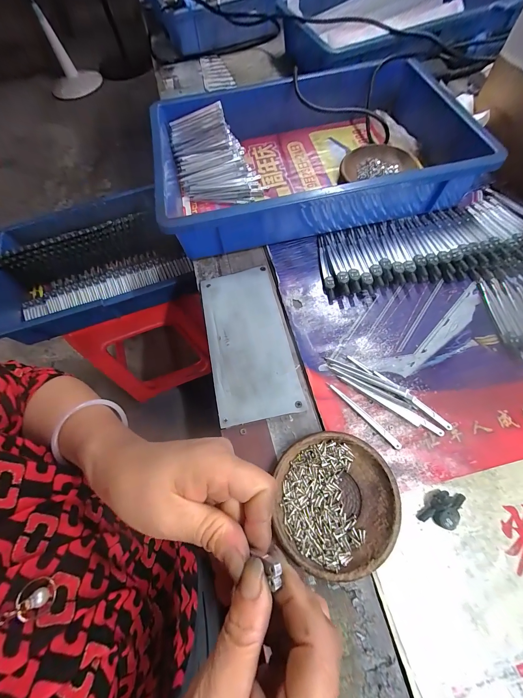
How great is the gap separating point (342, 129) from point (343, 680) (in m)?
0.71

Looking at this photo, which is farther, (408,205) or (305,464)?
(408,205)

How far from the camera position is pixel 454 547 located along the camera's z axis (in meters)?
0.24

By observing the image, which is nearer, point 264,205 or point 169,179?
point 264,205

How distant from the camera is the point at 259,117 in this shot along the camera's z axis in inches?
18.15

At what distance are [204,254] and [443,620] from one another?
44.8 centimetres

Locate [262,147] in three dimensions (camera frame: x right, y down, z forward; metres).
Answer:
(0.001, -0.357, 0.480)

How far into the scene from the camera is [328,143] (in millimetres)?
480

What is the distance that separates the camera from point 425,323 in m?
0.33

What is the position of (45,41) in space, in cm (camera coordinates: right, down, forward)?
(-118.1, -168.2, 148.2)

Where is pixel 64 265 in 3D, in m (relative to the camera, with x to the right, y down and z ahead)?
(-0.423, -0.179, 0.582)

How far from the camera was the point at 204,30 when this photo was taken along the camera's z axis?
574mm

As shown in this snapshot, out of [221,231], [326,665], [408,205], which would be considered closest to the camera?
[326,665]

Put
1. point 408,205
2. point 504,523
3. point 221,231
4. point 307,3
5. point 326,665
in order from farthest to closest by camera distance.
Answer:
point 307,3 > point 408,205 > point 221,231 > point 504,523 > point 326,665

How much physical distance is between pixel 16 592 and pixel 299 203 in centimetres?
41.4

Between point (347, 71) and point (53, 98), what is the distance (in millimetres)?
2156

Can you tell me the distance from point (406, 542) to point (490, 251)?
0.36m

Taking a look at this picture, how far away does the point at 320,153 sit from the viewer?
0.47 m

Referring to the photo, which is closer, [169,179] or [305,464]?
[305,464]

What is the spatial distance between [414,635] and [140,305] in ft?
1.92

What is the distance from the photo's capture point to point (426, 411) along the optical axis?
0.28 metres

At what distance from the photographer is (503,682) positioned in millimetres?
204

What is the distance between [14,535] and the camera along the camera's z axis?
178 mm
